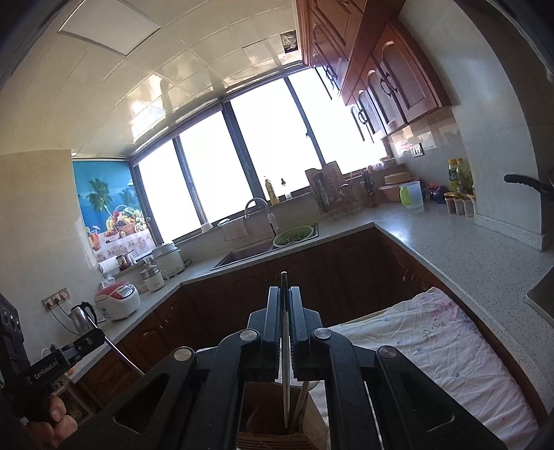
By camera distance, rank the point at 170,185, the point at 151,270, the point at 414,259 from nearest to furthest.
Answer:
1. the point at 414,259
2. the point at 151,270
3. the point at 170,185

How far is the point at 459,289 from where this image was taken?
0.357m

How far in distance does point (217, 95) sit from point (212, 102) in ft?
0.334

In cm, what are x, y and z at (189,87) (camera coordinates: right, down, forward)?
(-79.6, -129.3, 137.5)

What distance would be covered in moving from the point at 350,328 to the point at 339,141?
171.1cm

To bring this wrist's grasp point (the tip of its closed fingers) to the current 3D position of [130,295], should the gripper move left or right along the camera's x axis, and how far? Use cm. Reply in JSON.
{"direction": "left", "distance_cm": 93.9}

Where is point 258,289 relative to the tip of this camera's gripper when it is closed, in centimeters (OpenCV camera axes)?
(-15.2, 30.4, 125.1)

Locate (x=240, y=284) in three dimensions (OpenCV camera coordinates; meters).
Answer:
(-0.277, 0.310, 1.390)

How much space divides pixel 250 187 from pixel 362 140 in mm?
1092

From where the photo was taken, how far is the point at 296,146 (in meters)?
1.824

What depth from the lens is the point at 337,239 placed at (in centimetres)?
122.8

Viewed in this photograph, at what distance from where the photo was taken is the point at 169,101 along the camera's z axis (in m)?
1.443

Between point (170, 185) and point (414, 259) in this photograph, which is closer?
point (414, 259)

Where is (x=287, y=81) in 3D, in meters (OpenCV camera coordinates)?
(0.057, -1.510, 1.655)

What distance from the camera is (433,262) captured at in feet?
1.685

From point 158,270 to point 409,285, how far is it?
170.6 cm

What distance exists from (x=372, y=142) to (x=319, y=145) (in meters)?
0.577

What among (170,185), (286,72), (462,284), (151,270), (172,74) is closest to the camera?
(462,284)

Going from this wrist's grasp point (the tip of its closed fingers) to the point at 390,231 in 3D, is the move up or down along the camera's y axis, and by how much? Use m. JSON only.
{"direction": "up", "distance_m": 0.068}

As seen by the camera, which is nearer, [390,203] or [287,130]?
[390,203]

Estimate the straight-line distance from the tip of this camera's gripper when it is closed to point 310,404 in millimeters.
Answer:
210

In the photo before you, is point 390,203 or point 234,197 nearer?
point 390,203

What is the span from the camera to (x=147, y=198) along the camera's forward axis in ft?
7.011

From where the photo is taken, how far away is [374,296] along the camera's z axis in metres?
1.277

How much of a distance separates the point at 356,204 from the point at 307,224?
0.427m

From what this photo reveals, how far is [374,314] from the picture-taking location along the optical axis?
1.646ft

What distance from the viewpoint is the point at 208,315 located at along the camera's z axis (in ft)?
4.927
